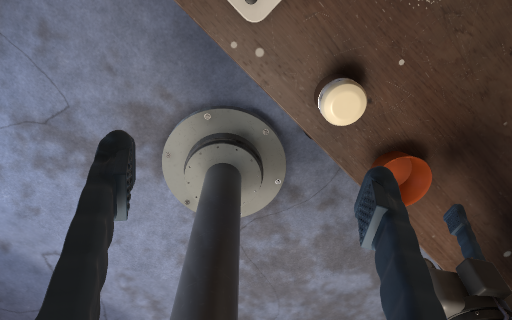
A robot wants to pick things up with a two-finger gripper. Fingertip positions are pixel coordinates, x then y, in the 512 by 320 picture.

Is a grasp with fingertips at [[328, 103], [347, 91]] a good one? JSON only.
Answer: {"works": false, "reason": "too_narrow"}

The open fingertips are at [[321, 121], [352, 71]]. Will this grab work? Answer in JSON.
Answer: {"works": true}

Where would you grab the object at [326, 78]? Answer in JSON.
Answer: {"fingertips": [[317, 120], [361, 75]]}

